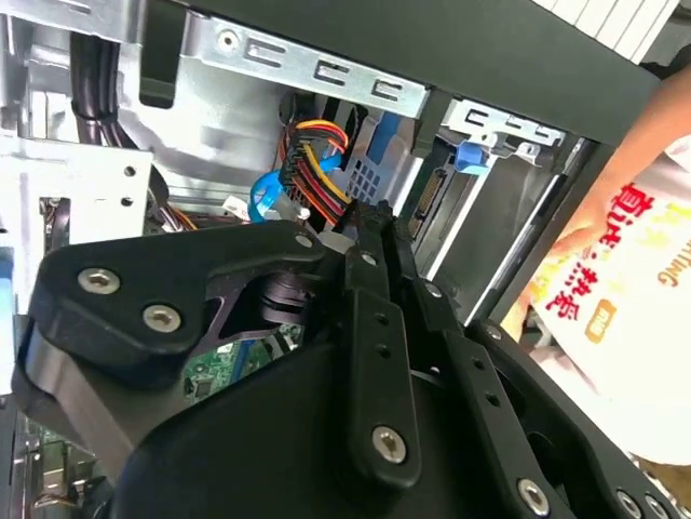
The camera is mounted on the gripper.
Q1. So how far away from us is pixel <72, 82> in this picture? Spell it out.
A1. one hundred twenty-eight millimetres

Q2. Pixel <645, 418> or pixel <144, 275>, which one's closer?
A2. pixel <144, 275>

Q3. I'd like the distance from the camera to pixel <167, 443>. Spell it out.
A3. fifty-seven millimetres

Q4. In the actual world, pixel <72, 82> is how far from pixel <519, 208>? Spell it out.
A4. two hundred twenty-one millimetres

